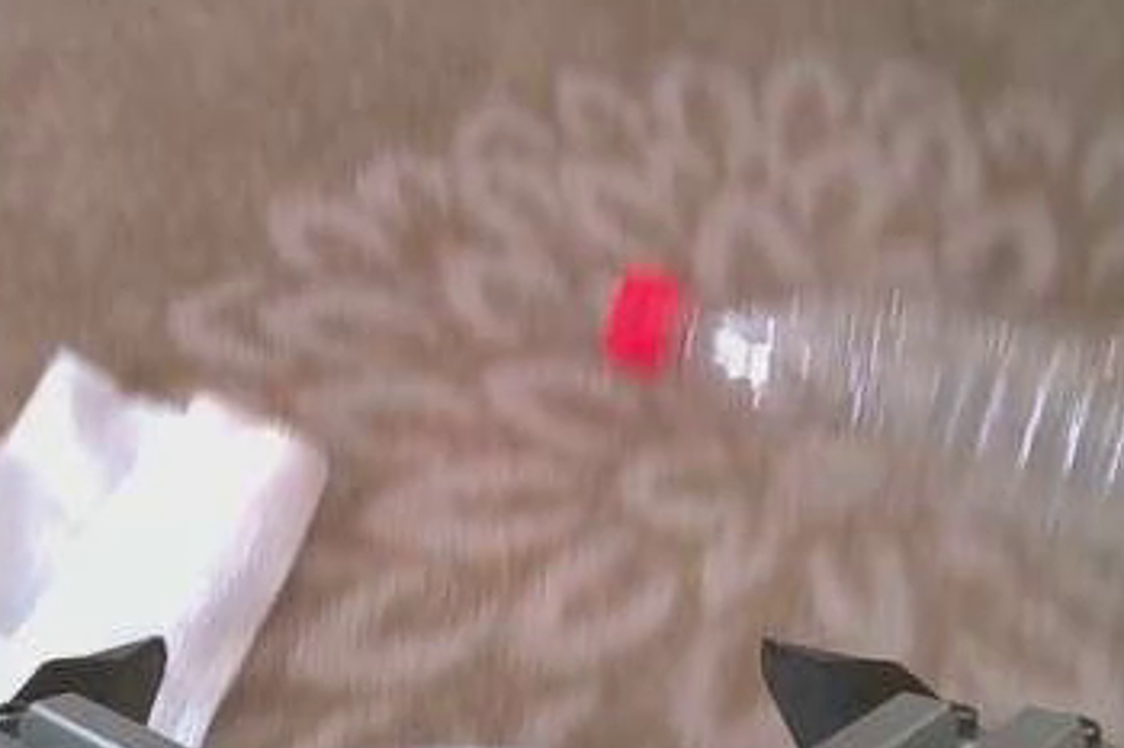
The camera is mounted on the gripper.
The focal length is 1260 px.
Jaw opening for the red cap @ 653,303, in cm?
2.4
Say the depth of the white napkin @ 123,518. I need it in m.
0.382
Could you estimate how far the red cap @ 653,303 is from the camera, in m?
0.382
